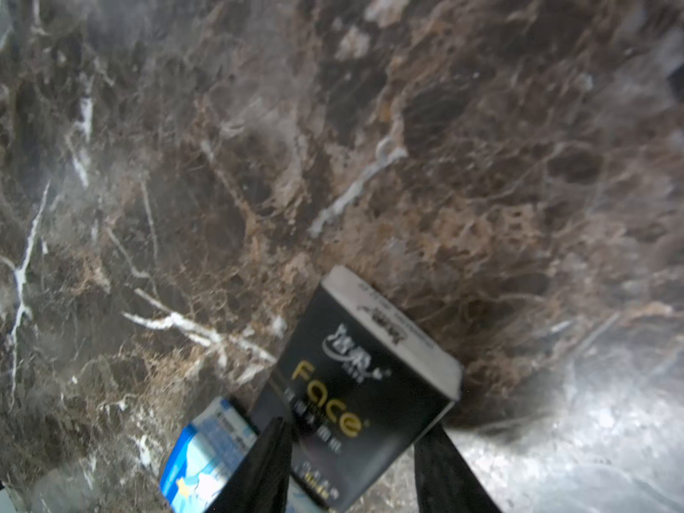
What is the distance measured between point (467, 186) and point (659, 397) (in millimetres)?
70

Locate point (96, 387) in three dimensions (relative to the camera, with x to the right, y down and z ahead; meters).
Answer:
(-0.175, 0.087, 0.208)

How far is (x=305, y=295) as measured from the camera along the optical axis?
0.113m

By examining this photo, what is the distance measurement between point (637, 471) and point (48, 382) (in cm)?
37.1

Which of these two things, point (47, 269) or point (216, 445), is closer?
point (216, 445)

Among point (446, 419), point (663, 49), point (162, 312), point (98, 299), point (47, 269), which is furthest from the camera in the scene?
point (47, 269)

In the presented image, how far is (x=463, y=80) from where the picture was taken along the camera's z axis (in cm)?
7.7

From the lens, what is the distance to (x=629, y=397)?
73 millimetres

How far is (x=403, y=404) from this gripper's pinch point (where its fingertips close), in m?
0.028

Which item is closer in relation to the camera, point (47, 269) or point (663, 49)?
point (663, 49)

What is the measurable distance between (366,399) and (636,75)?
0.316 ft

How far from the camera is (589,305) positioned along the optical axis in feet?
0.241

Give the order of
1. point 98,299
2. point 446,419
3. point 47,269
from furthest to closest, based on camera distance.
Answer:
point 47,269 > point 98,299 > point 446,419

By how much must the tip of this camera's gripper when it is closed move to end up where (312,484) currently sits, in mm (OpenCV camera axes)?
(-13, 18, 0)

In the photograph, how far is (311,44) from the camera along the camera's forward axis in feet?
0.306

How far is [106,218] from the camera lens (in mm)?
161

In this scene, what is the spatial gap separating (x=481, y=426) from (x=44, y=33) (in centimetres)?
26.0

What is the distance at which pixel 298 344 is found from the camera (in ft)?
0.295

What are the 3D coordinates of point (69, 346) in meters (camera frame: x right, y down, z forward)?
(-0.199, 0.061, 0.214)

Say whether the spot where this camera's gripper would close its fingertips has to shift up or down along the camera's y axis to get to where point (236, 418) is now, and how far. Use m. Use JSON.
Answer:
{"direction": "down", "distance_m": 0.018}

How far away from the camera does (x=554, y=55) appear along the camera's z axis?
0.068m

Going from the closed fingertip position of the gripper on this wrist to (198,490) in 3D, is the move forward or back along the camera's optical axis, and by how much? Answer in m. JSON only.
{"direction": "forward", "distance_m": 0.029}

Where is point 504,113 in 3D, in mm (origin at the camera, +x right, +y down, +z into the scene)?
(42, -34, 74)

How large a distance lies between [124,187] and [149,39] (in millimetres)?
65

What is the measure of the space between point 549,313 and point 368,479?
6.8 cm

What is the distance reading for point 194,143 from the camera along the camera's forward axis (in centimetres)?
12.3

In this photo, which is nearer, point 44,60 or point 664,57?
point 664,57
